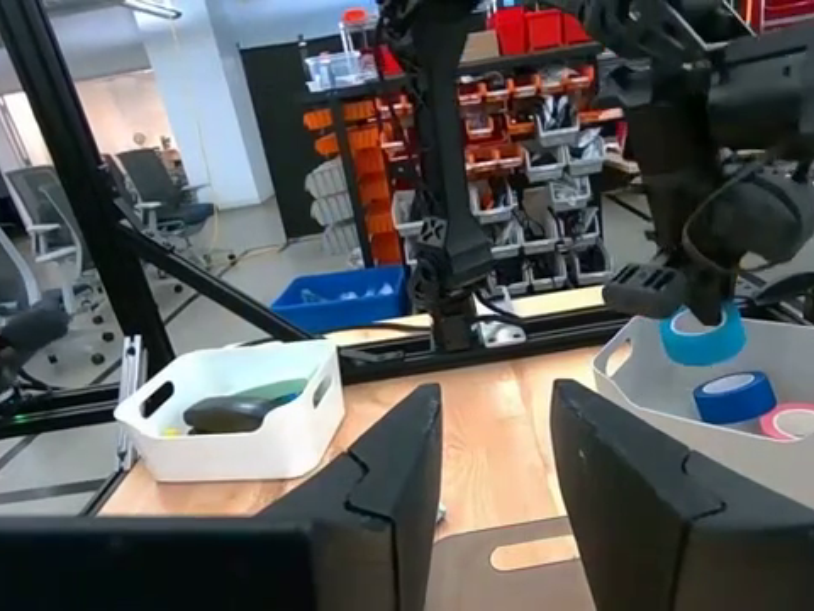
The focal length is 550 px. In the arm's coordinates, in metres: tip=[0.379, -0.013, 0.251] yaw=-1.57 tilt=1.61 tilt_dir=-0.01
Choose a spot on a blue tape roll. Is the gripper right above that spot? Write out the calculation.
Blue tape roll: pixel (735, 397)
Going straight down, the gripper lands: below the picture
Offset right in the picture ≈ 0.204 m
Offset up in the picture ≈ 0.309 m
Picture right, in the arm's axes = (cos(yaw), sin(yaw)) = (cos(-1.57), sin(-1.57)) = (0.001, -1.000)
Picture up, in the arm's axes = (-sin(yaw), cos(yaw)) = (1.000, 0.001)
Move = offset right · picture right + offset up · picture up = 0.204 · (0.001, -1.000) + 0.309 · (1.000, 0.001) = (0.309, -0.204) m
Target = tip + move = (0.379, -0.013) + (0.309, -0.204) = (0.688, -0.217) m
Length of the move = √(0.309² + (-0.204)²) = 0.370 m
Lined up (within 0.02 m)? 0.370 ≥ 0.02, so no
